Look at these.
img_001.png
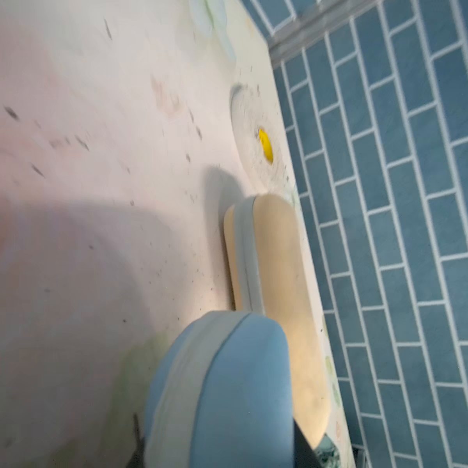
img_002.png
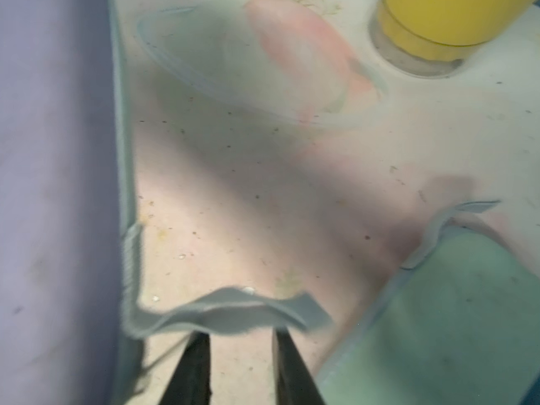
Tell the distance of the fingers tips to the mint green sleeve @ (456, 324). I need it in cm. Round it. 16
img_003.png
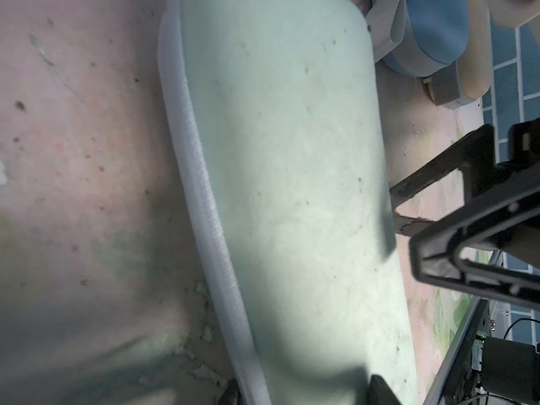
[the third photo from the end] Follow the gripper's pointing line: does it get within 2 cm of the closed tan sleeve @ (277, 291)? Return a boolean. false
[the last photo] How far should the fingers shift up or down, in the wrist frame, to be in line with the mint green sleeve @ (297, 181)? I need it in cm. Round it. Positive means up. 6
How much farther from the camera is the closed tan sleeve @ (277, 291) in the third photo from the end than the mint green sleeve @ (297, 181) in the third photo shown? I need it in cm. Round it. 9
